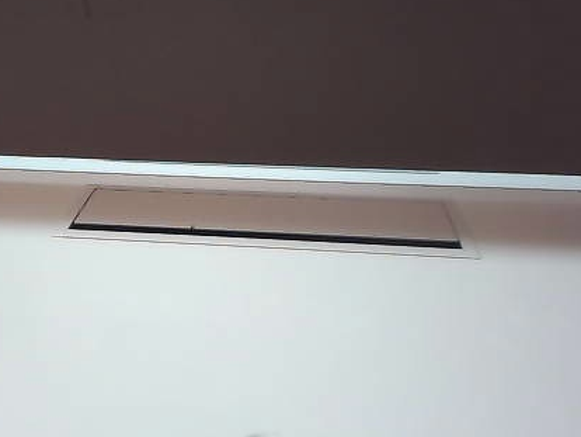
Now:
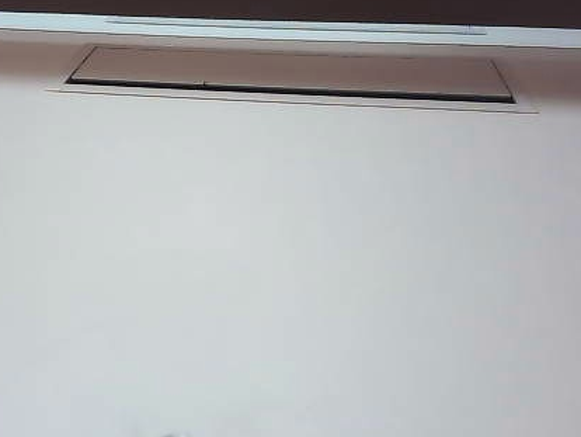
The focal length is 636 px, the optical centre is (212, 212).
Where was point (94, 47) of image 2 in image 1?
[94, 188]
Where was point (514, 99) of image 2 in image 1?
[460, 243]
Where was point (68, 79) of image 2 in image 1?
[71, 224]
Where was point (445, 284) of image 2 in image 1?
[398, 436]
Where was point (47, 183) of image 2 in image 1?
[55, 336]
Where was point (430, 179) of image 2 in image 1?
[388, 328]
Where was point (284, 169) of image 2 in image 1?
[262, 318]
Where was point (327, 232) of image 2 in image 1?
[299, 384]
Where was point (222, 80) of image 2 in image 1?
[208, 224]
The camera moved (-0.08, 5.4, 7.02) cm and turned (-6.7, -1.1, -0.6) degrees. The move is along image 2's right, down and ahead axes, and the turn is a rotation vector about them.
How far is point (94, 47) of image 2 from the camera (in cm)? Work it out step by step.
Same point in image 1: (94, 188)
Lens distortion: small
Corrected for the turn = (94, 188) rotated by (6.7, 1.1, 0.6) degrees = (106, 112)
Parallax in y = 112 − 47 = 65 px
Pixels from centre = 112 − 212 = -100 px
Depth = (focal length × move down − pixels from centre × move ahead) / parallax = (636 × 5.4 − (-100) × 7.02) / 65 = (3434.4 − (-702)) / 65 = 4136.4 / 65 = 63.6 cm
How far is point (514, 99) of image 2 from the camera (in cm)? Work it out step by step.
Same point in image 1: (460, 243)
Lens distortion: small
Corrected for the turn = (460, 243) rotated by (6.7, 1.1, 0.6) degrees = (474, 171)
Parallax in y = 171 − 99 = 72 px
Pixels from centre = 171 − 212 = -41 px
Depth = (focal length × move down − pixels from centre × move ahead) / parallax = (636 × 5.4 − (-41) × 7.02) / 72 = (3434.4 − (-287.82)) / 72 = 3722.22 / 72 = 51.7 cm
